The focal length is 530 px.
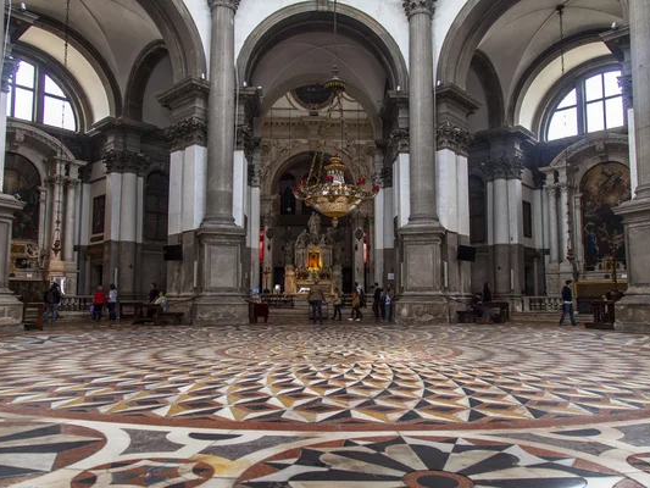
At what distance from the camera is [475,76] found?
2221 cm

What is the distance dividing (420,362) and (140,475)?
15.4 ft

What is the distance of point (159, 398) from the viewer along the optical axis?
4.42 meters

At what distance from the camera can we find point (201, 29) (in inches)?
640

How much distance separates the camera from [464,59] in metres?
17.3

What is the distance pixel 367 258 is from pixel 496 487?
105ft

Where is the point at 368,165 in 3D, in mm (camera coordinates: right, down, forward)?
(2766, -4956, 33648)

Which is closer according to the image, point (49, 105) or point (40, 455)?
point (40, 455)

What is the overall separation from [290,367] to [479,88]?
19.5m

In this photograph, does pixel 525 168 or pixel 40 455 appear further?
pixel 525 168

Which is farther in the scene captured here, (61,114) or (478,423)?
(61,114)

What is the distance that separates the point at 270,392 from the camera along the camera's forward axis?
4731 millimetres

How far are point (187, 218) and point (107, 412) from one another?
12.5 metres

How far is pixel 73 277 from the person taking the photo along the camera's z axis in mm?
21793

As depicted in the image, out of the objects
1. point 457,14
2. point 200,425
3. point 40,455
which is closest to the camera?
point 40,455

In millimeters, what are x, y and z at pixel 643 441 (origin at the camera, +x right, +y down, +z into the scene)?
(1911, 1182, 3219)

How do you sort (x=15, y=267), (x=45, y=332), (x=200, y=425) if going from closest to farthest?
(x=200, y=425) < (x=45, y=332) < (x=15, y=267)

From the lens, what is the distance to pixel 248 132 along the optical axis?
18323 mm

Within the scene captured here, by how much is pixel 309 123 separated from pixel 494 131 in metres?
14.1

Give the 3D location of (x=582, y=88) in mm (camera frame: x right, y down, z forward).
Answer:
(11385, -6879, 23701)

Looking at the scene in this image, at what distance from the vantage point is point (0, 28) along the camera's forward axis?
10.8 m

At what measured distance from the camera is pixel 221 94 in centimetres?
1566

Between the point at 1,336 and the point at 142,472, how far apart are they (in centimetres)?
921
